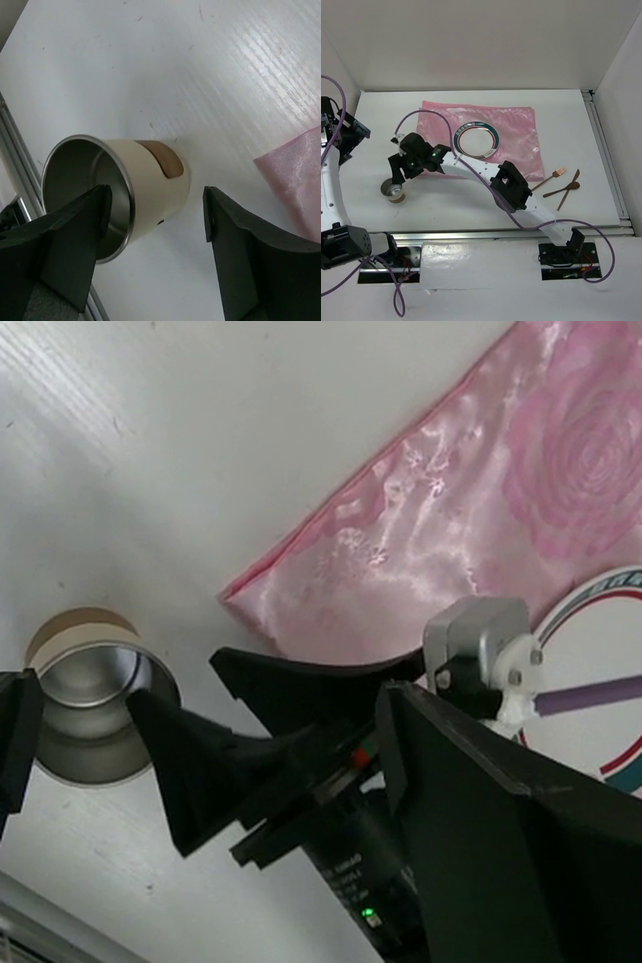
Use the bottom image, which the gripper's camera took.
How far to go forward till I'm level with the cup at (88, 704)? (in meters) 0.123
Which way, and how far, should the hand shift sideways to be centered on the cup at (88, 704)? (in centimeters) 7.6 to the left
